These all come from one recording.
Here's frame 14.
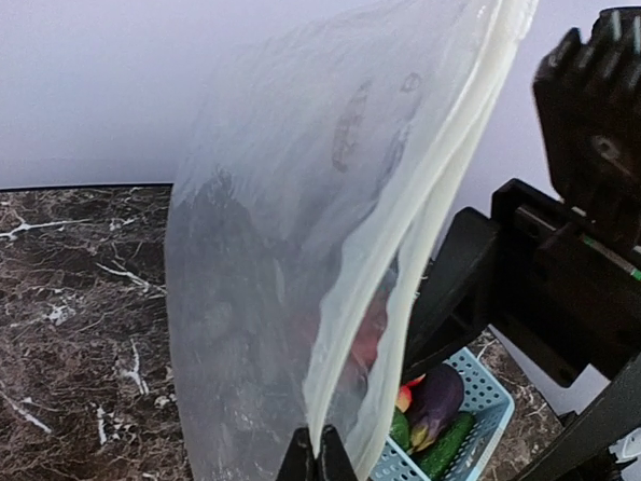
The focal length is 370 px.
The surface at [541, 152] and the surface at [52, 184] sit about 92 cm from each other.
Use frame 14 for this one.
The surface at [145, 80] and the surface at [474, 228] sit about 54 cm from each other.
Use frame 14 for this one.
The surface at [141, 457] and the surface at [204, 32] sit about 56 cm from each other.
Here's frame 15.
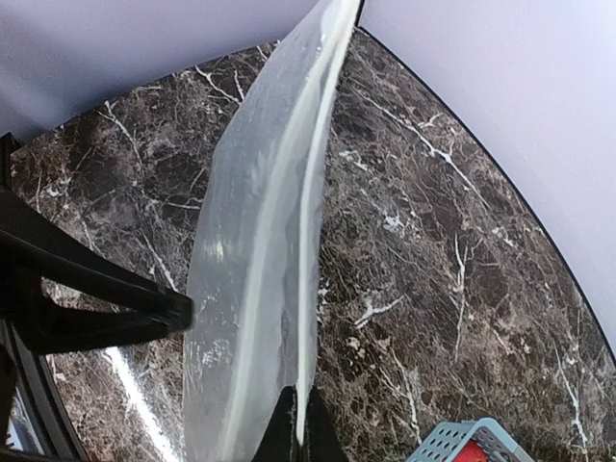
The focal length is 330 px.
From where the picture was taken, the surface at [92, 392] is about 28 cm away.
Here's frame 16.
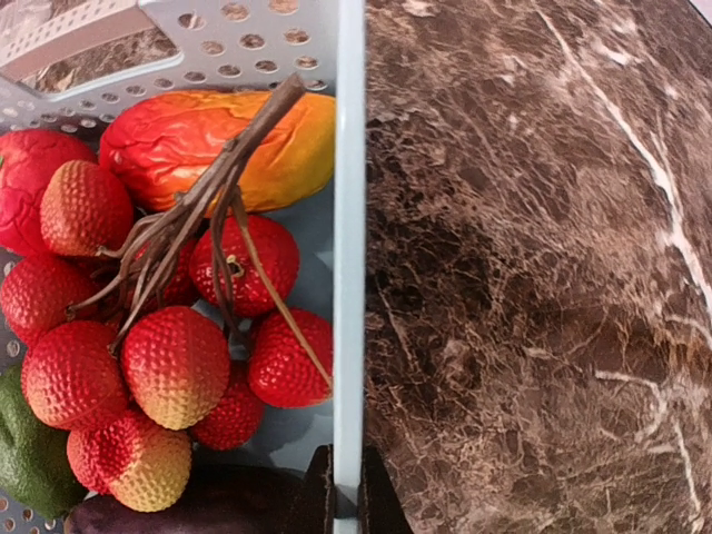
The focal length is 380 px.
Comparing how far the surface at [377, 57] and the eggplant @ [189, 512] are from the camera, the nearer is the eggplant @ [189, 512].
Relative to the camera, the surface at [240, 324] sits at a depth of 13 cm.
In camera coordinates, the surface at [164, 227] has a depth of 9 cm.
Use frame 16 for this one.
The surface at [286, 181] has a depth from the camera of 12 cm.
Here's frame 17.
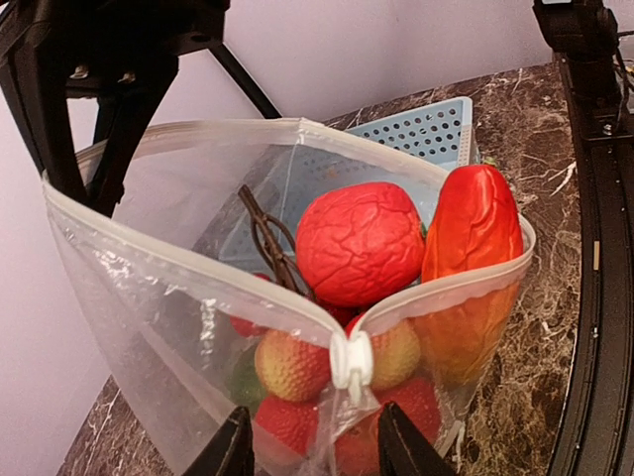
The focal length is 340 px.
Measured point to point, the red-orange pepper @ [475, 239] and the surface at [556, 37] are 32 cm apart.
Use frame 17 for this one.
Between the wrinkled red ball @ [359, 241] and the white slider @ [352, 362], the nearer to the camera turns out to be the white slider.
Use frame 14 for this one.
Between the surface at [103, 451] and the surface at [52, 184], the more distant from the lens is the surface at [52, 184].
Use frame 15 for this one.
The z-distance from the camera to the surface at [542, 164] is 42 cm.
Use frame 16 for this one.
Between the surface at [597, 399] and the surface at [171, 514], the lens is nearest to the surface at [171, 514].
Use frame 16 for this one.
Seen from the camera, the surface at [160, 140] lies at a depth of 11 cm.
